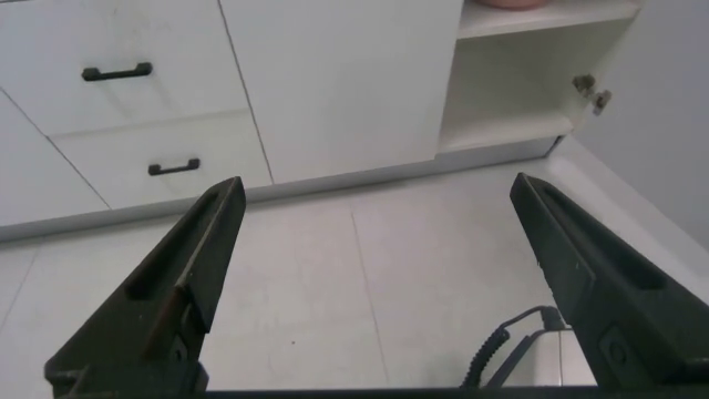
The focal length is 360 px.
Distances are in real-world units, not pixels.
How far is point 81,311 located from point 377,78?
76.3 centimetres

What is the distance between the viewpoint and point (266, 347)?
698 mm

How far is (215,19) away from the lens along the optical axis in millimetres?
534

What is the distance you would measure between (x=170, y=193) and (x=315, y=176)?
31.5 centimetres

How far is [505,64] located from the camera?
3.493 feet

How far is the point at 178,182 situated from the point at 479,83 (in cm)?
80.9

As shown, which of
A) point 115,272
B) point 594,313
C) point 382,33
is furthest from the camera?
point 115,272

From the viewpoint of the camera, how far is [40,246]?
857 millimetres

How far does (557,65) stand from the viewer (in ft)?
2.921

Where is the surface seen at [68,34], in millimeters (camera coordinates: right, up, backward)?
(-407, 245, -521)

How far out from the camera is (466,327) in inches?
28.00

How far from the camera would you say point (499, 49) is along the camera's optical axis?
1.121m

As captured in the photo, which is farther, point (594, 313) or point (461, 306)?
point (461, 306)

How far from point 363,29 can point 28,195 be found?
0.739 meters

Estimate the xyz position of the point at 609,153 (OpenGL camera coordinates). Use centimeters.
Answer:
(58.3, 11.6, -80.9)

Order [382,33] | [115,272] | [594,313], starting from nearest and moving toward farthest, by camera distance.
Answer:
1. [594,313]
2. [382,33]
3. [115,272]

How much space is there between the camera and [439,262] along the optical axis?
802 mm

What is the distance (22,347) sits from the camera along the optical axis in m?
0.716

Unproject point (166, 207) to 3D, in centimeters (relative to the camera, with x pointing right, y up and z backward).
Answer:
(-44.6, -0.7, -88.0)

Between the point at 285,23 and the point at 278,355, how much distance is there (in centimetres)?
57.8

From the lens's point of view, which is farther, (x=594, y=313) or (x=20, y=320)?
(x=20, y=320)

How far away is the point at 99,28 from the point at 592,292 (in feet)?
2.178
